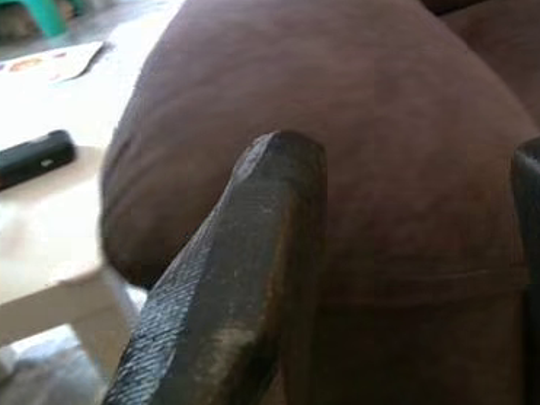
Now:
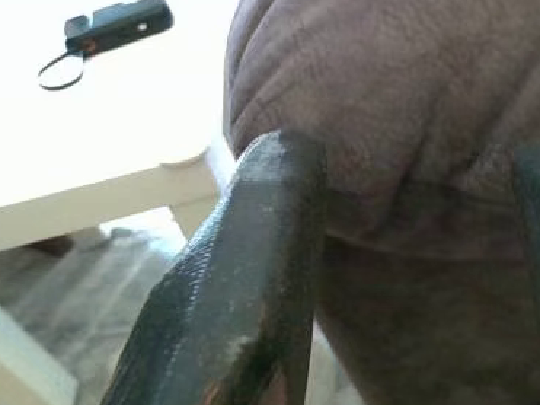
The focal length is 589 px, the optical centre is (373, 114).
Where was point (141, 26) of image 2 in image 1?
[46, 162]
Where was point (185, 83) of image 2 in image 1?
[84, 211]
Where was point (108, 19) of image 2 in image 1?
[13, 159]
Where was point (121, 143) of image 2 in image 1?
[24, 268]
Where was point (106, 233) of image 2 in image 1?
[9, 368]
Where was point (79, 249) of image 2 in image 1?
out of view
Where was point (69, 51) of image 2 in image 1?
out of view
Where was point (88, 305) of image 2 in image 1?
out of view
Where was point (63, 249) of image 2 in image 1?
out of view
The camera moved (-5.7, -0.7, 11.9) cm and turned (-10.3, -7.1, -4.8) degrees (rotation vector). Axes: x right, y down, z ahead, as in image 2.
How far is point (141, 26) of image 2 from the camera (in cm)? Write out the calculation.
Same point in image 1: (46, 162)
Lens distortion: small
Corrected for the turn = (46, 162) rotated by (10.3, 7.1, 4.8) degrees = (136, 33)
Shift in y = 33 − 26 = 7 px, too small to triangulate
Depth by eye ≈ 64.9 cm
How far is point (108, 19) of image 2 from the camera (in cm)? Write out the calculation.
Same point in image 1: (13, 159)
Lens distortion: small
Corrected for the turn = (13, 159) rotated by (10.3, 7.1, 4.8) degrees = (107, 28)
Shift in y = 28 − 19 = 9 px, too small to triangulate
Depth by eye ≈ 64.1 cm
